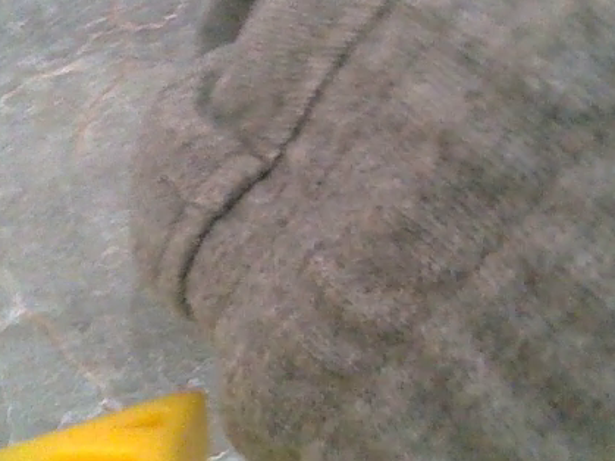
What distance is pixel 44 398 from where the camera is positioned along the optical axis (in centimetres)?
16.6

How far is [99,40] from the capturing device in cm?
16.2

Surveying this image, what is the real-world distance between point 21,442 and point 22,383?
0.055 feet

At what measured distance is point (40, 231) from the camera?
163 millimetres

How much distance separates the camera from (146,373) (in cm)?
17.0

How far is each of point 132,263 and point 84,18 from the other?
73mm

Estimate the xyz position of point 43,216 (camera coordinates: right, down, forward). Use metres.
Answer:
(-0.076, -0.004, 0.162)

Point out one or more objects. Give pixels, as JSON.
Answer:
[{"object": "garment", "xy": [454, 234]}]

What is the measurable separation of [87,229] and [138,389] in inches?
1.93

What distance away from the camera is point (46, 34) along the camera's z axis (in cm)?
15.9

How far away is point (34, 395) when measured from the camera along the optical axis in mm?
165

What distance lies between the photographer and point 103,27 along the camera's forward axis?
0.16m

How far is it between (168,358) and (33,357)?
3.8 centimetres

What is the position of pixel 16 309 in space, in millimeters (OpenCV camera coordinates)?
(-83, 22, 163)

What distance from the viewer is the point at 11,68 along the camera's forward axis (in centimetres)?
15.9
